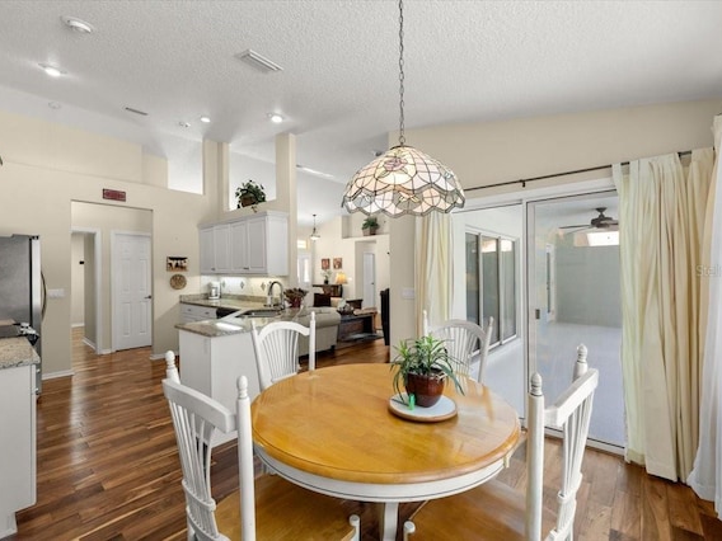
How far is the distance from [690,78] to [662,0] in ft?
2.69

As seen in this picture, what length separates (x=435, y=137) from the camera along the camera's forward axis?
12.2 ft

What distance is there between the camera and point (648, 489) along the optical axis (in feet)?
7.68

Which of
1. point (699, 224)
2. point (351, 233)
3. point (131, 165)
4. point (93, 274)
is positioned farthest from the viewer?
point (351, 233)

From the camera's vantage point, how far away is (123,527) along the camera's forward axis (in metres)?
1.91

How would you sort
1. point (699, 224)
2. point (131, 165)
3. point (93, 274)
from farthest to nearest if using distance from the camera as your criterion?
point (93, 274), point (131, 165), point (699, 224)

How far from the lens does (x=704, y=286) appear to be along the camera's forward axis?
7.51 feet

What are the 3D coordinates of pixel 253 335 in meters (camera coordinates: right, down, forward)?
(-0.64, 0.39, 2.12)

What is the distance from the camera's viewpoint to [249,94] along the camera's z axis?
3498 mm

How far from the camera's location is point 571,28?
1940mm

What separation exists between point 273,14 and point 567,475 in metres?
2.79

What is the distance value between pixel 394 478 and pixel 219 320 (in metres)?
2.77

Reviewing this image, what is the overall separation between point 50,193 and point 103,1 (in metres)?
3.22

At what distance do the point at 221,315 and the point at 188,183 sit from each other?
2.96m

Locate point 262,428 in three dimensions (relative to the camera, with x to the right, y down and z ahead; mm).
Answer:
(-383, 613, 1391)

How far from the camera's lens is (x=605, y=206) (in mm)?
2900

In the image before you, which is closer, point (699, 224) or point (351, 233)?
point (699, 224)

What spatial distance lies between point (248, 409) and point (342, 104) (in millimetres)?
3176

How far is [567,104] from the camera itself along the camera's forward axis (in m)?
2.80

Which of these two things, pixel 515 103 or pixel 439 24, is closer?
pixel 439 24

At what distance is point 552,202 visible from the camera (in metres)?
3.09

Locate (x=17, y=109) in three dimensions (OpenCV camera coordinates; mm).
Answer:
(-4106, -1920, 4219)

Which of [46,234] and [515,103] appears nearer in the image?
[515,103]
